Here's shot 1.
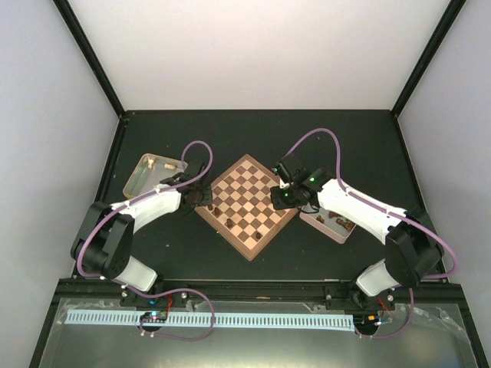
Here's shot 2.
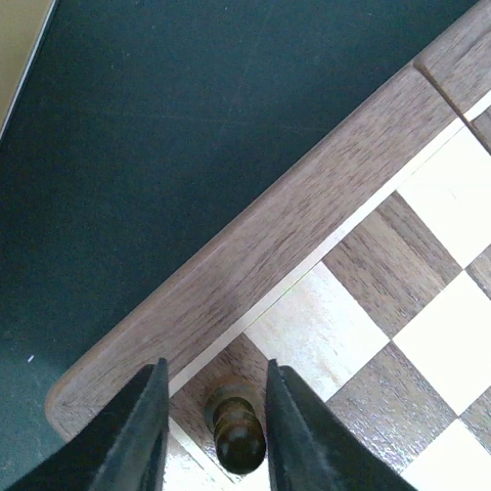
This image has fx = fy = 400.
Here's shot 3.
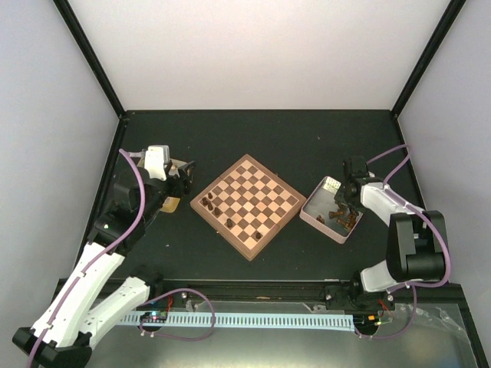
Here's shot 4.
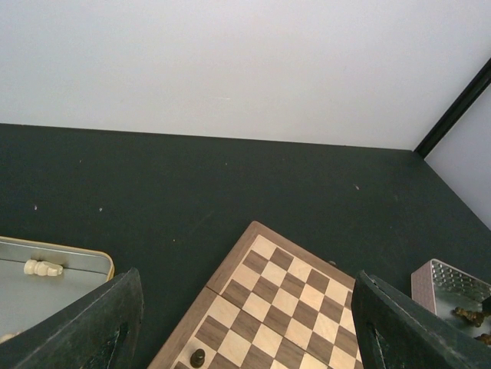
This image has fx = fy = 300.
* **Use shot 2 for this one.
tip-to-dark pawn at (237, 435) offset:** right 0.4 cm; down 0.2 cm; back 1.2 cm
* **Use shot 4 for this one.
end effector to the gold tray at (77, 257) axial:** 20.9 cm
